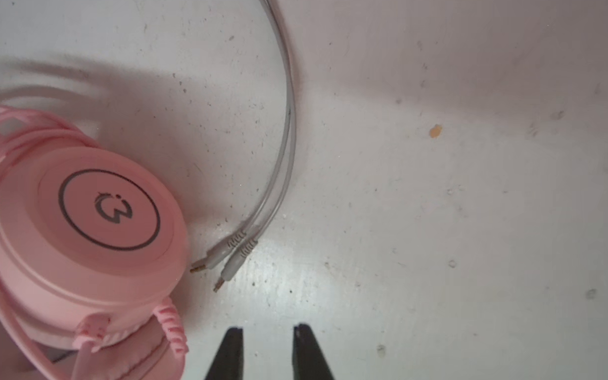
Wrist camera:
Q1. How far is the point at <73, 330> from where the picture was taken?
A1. about 13.7cm

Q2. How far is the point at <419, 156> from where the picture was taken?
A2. about 20.5cm

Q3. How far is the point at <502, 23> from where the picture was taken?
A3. about 18.7cm

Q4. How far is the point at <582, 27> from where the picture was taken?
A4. about 18.6cm

